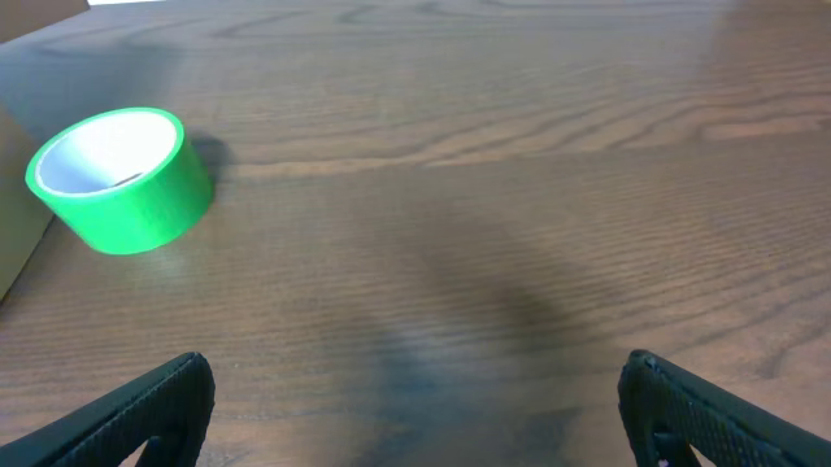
Is the gripper currently to the right of the tape roll near [94, 174], so that it must move left? Answer: yep
How far forward must the end effector still travel before its fingertips draw level with the tape roll near [94, 174]? Answer: 20.9 centimeters
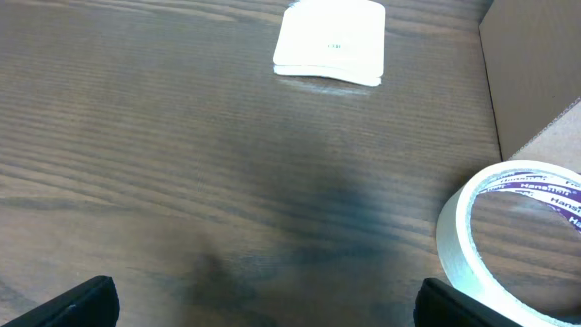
Is the gripper currently to the right of the tape roll near [539, 180], so that it must move left? Answer: nope
How far forward must the end effector still travel before its fingertips draw level with the tape roll near [539, 180]? Answer: 9.0 centimeters
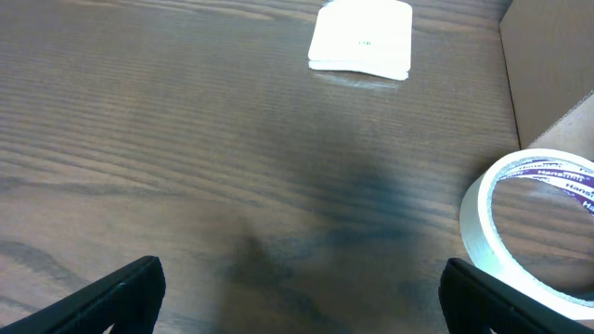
Is the gripper currently to the right of the tape roll near [555, 167], so that it must move left? Answer: nope
How far forward must the end effector still travel before its fingertips draw level with the tape roll near [555, 167]? Answer: 9.0 centimeters
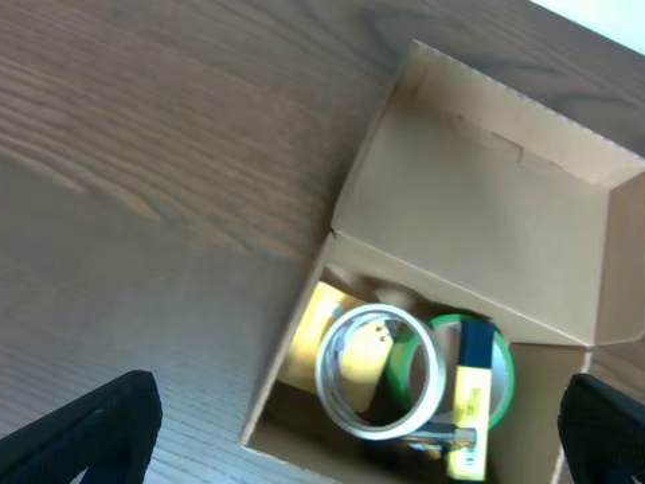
Is the gripper currently to the right of the tape roll near [436, 371], so that it must move left? Answer: nope
How far forward must the end effector still travel before its fingertips draw level with the tape roll near [436, 371]? Answer: 13.3 centimeters
